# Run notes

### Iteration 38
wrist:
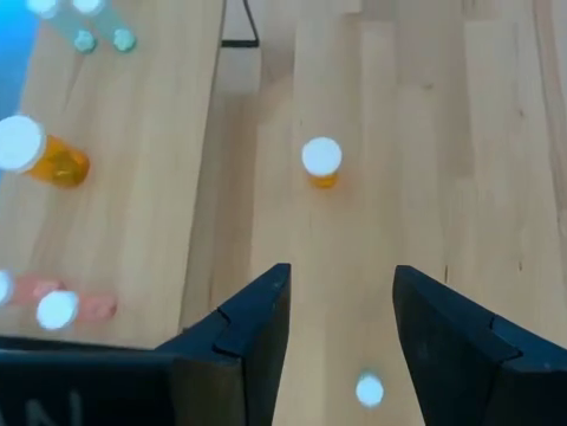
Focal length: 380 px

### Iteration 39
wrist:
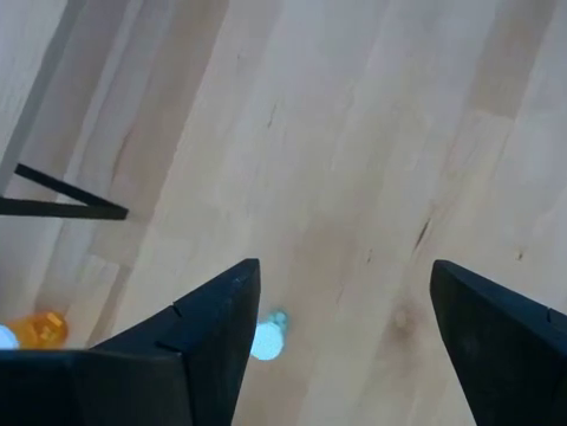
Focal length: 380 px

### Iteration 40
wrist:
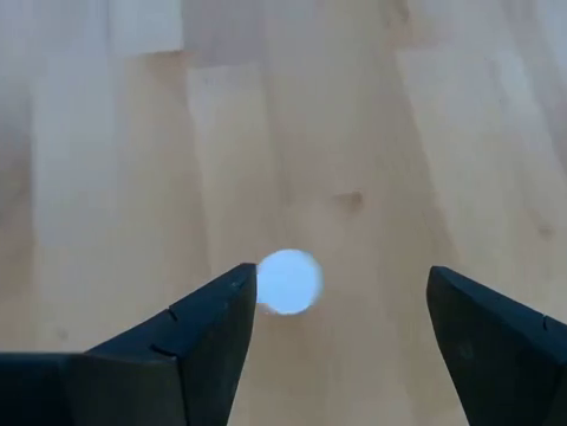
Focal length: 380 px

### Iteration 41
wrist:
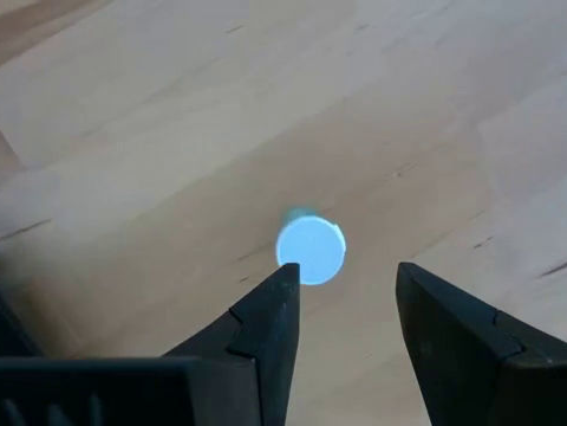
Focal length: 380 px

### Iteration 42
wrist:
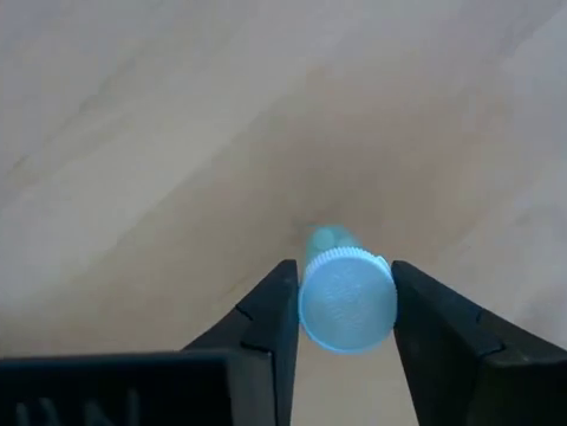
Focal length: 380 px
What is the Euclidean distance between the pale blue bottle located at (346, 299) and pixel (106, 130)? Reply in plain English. ~12.1 centimeters
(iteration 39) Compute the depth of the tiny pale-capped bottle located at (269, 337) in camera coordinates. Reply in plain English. It's about 28.6 centimeters away.
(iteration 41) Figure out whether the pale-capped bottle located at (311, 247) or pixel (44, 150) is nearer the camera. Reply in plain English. The pale-capped bottle located at (311, 247) is closer to the camera.
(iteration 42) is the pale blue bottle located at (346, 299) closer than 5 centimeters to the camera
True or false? False
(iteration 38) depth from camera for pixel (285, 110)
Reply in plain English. Estimated at 52.1 centimeters.
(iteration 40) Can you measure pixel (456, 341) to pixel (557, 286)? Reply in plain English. About 18.6 centimeters.
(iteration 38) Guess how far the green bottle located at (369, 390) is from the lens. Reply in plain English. It's roughly 37.3 centimeters from the lens.
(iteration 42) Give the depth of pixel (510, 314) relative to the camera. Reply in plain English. Close to 16.7 centimeters.
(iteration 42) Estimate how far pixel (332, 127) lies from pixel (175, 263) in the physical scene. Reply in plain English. I get 8.8 centimeters.
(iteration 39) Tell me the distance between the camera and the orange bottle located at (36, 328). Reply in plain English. The camera is 34.8 centimeters from the orange bottle located at (36, 328).
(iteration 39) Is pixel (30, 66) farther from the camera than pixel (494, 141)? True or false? False
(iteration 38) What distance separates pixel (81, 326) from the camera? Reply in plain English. It's roughly 34.2 centimeters from the lens.
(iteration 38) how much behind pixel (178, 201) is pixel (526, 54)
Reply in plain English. Close to 13.3 centimeters.
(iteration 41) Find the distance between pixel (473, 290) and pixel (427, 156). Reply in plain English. Around 8.3 centimeters.
